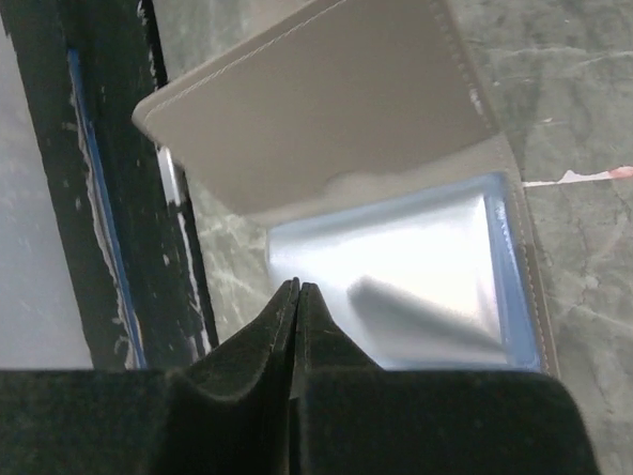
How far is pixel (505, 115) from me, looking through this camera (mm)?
About 148mm from the camera.
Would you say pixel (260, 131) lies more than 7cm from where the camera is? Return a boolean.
True
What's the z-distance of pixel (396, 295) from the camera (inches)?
It's about 6.5in away.
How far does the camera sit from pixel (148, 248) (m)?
Estimated at 0.262m.
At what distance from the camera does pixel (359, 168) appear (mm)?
Roughly 159mm from the viewpoint.
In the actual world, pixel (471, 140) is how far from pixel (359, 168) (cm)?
It comes to 3.7cm.
